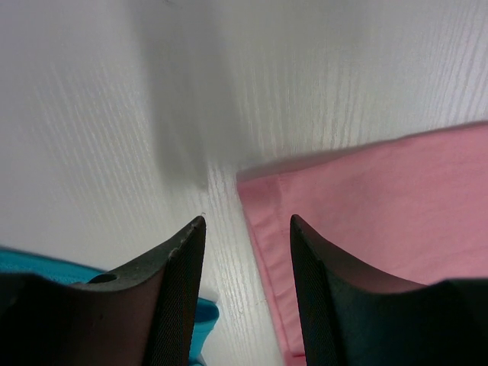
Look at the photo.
- Is the target, the pink fabric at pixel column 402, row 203, left or right of where the fingers are?
= right
- My fingers vs the teal cloth at pixel column 62, row 272: how far apart, left to right? Measure in m. No need to be exact.
= left: 0.11
